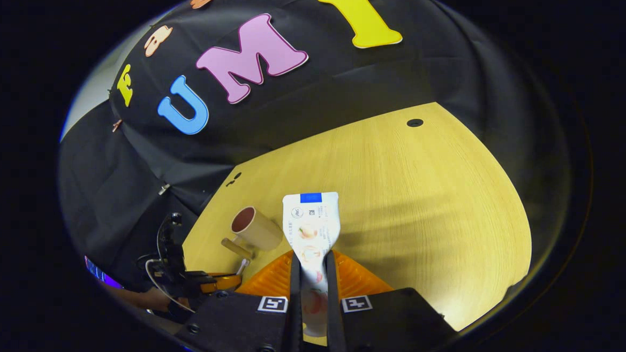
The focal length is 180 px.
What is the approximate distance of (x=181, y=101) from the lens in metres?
0.552

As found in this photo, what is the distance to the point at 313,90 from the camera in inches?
20.51

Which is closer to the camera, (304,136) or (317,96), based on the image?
(317,96)

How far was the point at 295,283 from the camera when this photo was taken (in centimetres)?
8.8

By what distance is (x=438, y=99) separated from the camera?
0.440 meters

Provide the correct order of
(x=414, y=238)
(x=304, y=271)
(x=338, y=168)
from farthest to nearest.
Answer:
1. (x=338, y=168)
2. (x=414, y=238)
3. (x=304, y=271)

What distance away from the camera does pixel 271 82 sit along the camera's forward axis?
504 mm

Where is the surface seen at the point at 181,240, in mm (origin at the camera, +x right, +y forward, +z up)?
(-938, 880, -524)

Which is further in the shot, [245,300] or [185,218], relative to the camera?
[185,218]

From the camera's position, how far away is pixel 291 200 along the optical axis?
13.5 cm

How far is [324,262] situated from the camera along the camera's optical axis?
0.116 meters

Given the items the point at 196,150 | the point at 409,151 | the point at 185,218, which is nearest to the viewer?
the point at 409,151

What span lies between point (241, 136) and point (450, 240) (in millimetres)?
833

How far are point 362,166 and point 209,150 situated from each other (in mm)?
802

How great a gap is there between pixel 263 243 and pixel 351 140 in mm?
423

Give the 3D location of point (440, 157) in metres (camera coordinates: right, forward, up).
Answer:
(0.278, 0.299, 0.048)

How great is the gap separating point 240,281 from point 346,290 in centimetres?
33.0

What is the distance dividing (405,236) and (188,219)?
1280mm

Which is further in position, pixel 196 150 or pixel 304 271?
pixel 196 150

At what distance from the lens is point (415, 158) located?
13.28 inches

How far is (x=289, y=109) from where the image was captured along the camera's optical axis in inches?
23.60

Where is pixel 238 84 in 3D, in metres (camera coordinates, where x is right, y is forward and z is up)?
(-0.273, 0.510, 0.387)

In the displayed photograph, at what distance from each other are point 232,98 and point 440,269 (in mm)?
808
